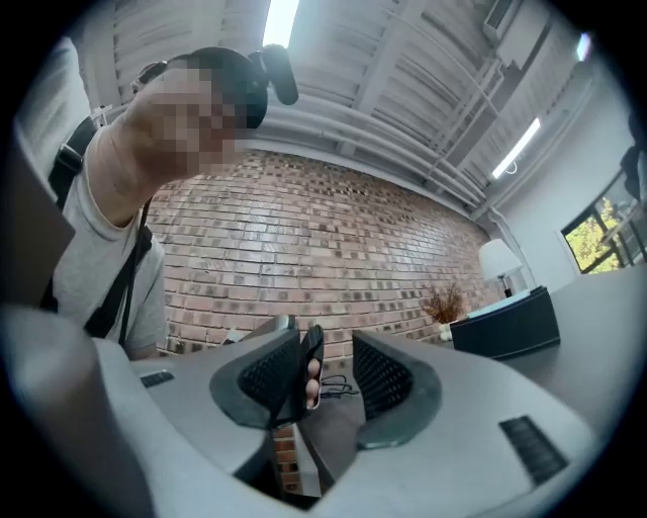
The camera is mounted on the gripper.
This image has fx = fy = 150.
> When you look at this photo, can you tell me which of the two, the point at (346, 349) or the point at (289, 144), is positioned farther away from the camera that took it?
The point at (289, 144).
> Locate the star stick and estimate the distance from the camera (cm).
Not in the image.
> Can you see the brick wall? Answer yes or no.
Yes.
